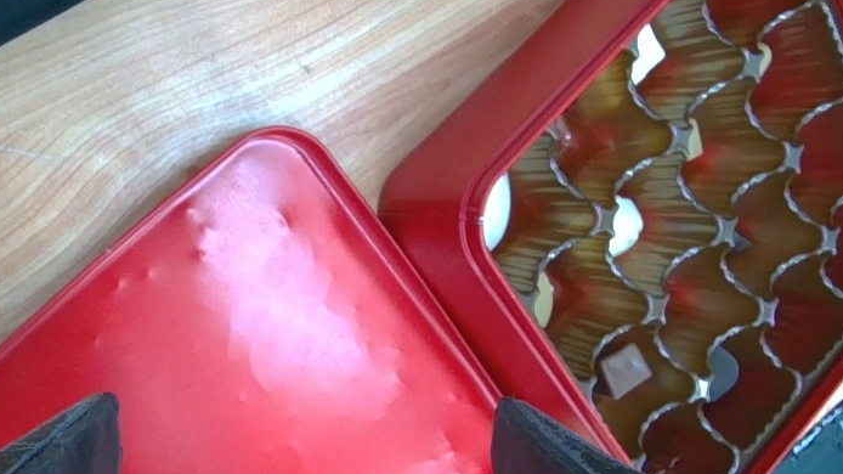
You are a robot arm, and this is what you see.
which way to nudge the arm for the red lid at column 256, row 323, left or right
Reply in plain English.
From the hand's current position, the red lid at column 256, row 323 is to the left.
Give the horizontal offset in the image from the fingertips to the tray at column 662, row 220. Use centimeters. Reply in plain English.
The left-right offset of the tray at column 662, row 220 with respect to the end effector is 13.6 centimeters to the right.
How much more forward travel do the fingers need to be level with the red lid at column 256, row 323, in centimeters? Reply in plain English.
The fingertips would draw even with the red lid at column 256, row 323 after a forward move of 9.6 centimeters.
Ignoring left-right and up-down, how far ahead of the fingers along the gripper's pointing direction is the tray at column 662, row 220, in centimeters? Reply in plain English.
Ignoring sideways offset, the tray at column 662, row 220 is ahead of the fingertips along the gripper's pointing direction by 14.4 centimeters.
